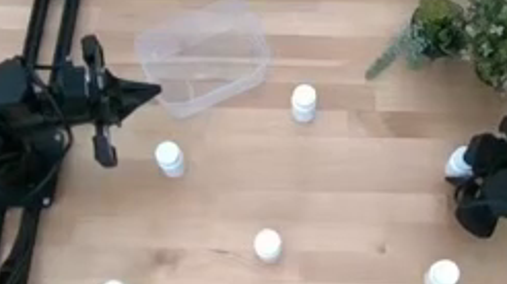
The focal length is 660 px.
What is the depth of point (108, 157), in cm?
85.6
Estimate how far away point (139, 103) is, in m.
0.917
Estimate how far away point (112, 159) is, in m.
0.863
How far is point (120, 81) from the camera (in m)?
0.908
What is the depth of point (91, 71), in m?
0.909
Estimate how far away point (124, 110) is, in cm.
91.9
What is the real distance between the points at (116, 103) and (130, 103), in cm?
2.1
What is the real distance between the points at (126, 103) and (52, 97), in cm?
9.7
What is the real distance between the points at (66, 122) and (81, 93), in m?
0.077
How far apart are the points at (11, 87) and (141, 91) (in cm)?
17.5
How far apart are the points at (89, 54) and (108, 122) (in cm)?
9.8
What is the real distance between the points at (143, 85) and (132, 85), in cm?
1.4
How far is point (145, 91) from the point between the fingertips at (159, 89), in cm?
2.1
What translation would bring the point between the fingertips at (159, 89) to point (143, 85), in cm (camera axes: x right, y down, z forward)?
-2.1, -0.6, -0.9
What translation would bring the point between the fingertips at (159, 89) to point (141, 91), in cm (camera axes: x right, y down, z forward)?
-2.6, 0.3, 0.0
